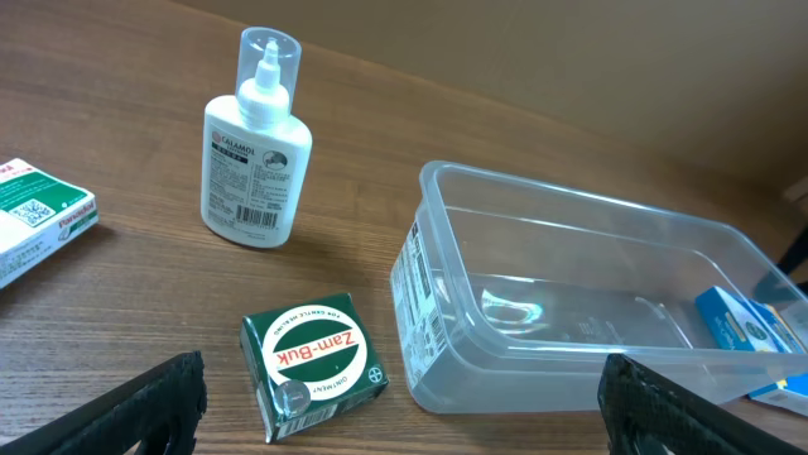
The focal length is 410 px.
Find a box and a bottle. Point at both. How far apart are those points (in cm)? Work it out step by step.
Box: at (318, 374), depth ~ 21.0 cm
Bottle: at (256, 140), depth ~ 22.5 cm
Offset across the image ~ 12.9 cm
Depth offset = 22.5 - 21.0 = 1.5 cm
Straight-line distance = sqrt(offset across the image**2 + depth offset**2) = sqrt(12.9**2 + 1.5**2) = 13.0 cm
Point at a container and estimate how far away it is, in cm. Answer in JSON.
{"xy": [551, 276], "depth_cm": 36.2}
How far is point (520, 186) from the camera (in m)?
0.275
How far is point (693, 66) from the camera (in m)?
0.629
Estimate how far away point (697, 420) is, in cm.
6.5
